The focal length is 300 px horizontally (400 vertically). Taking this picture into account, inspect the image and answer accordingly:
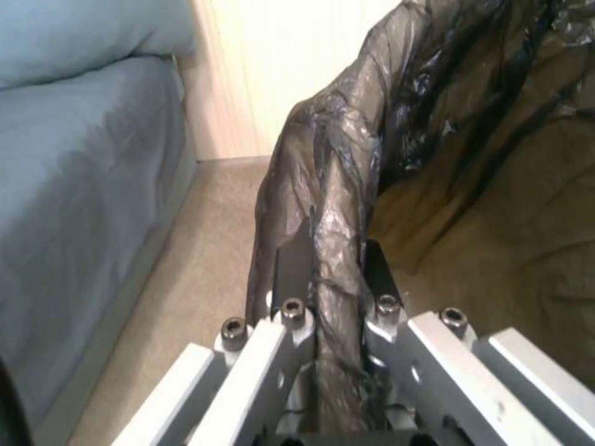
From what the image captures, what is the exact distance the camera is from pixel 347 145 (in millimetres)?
131

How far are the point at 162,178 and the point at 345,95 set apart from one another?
0.623 meters

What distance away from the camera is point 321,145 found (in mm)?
140

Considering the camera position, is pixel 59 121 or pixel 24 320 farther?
pixel 59 121

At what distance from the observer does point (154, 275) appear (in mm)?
707

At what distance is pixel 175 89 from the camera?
0.741 m

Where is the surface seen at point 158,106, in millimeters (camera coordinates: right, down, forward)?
(-302, -200, 673)

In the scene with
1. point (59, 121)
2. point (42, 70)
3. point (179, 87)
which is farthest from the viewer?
point (179, 87)

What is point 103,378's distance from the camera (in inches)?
22.33

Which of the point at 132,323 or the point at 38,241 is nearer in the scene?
the point at 38,241

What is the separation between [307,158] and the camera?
0.483 ft

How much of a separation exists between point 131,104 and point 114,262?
0.234 m

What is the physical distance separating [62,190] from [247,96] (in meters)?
0.491

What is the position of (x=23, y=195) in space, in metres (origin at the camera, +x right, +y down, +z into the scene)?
(-0.360, -0.032, 0.401)

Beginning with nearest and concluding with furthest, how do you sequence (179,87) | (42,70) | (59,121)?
(59,121) → (42,70) → (179,87)

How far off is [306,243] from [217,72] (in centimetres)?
76.1

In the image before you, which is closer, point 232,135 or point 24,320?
point 24,320

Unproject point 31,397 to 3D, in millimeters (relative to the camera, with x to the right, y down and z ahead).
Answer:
(-336, 164, 387)

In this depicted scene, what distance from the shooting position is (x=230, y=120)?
87.0cm

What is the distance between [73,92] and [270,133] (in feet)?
1.541

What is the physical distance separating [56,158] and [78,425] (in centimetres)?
33.8

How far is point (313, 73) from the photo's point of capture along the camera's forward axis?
2.555 ft

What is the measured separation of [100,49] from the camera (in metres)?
0.620
